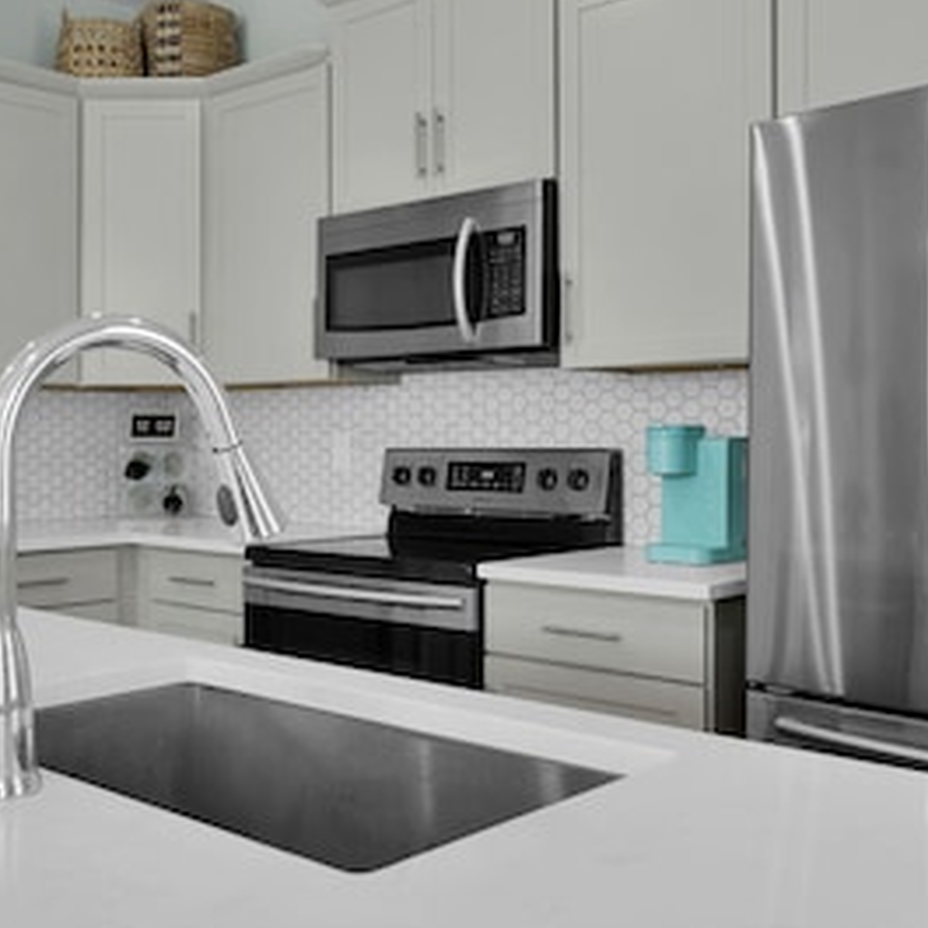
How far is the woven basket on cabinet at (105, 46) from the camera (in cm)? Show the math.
Edge pixels: (56, 46), (143, 46)
Real size ≈ 28.6 cm
Size in pixels = 143 - 56 = 87 px
Focal length ≈ 1270 px
Depth = focal length × real size / size in pixels = 1270 × 28.6 / 87 = 417.5 cm
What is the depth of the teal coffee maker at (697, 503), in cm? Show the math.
Edge pixels: (697, 424), (697, 566)
Real size ≈ 30.8 cm
Size in pixels = 566 - 424 = 142 px
Depth = focal length × real size / size in pixels = 1270 × 30.8 / 142 = 275.5 cm
